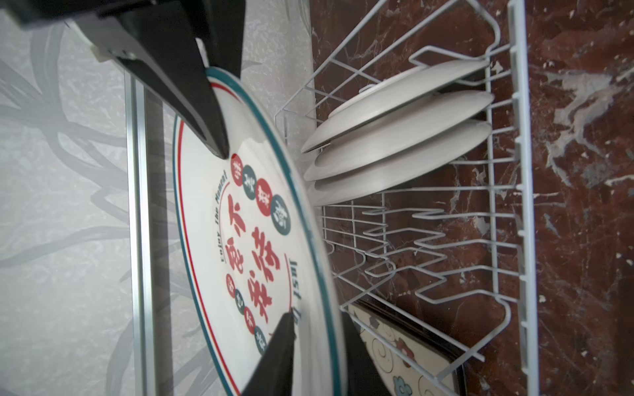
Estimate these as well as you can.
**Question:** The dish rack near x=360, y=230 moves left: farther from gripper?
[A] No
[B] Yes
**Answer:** A

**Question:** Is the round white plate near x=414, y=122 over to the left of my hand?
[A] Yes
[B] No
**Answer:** B

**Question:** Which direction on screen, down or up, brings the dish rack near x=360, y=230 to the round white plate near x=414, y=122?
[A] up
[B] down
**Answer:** A

